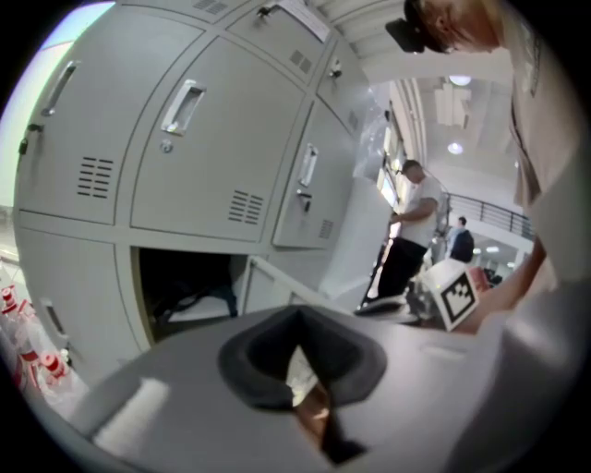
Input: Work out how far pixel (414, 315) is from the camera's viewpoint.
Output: 5.6 inches.
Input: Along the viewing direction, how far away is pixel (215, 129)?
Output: 7.6 inches.
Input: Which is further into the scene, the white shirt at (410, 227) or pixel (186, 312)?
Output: The white shirt at (410, 227).
